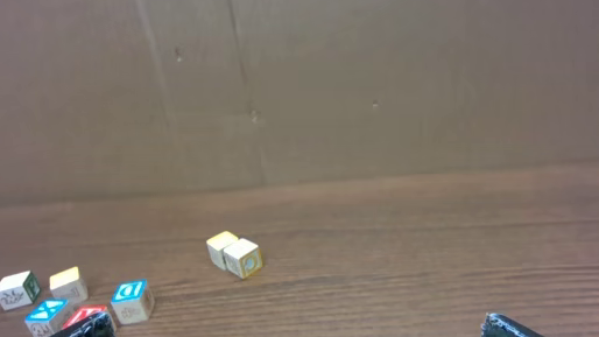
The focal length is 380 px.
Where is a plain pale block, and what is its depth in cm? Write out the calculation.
Pixel: (16, 289)
Opposite edges: (13, 274), (21, 306)
Size in the image = sqrt((21 - 13)^2 + (306 - 274)^2) = 33 px
True size: about 3.9 cm
Distance from the camera = focal length * true size / size in the image = 380 * 3.9 / 33 = 44.9 cm
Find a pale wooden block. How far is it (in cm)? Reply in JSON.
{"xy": [46, 320], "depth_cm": 36.7}
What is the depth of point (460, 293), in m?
0.360
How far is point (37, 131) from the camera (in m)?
0.688
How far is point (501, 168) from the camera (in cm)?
58.6
